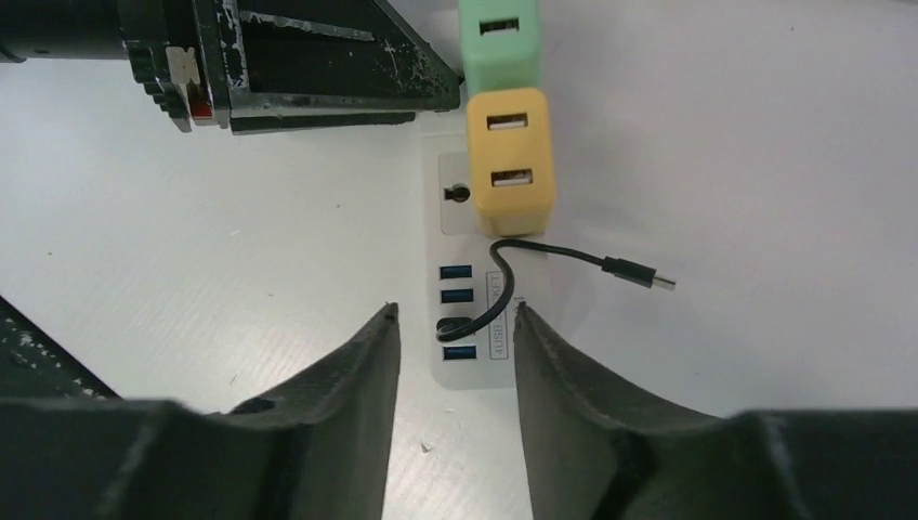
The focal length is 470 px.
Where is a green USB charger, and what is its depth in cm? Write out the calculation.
Pixel: (498, 22)
Opposite edges: (462, 48), (541, 45)
Apparent size = sqrt((541 - 462)^2 + (48 - 45)^2) = 79 px
Actual size: about 2.5 cm
Distance = focal length * actual size / apparent size = 470 * 2.5 / 79 = 14.9 cm
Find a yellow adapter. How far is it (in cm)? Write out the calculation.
Pixel: (511, 163)
Opposite edges: (469, 166), (552, 158)
Apparent size = sqrt((552 - 469)^2 + (166 - 158)^2) = 83 px
Actual size: about 2.5 cm
Distance = focal length * actual size / apparent size = 470 * 2.5 / 83 = 14.2 cm
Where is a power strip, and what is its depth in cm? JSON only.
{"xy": [473, 360], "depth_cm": 17.8}
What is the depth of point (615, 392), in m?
0.082
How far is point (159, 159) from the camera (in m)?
0.234
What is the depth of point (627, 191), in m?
0.210
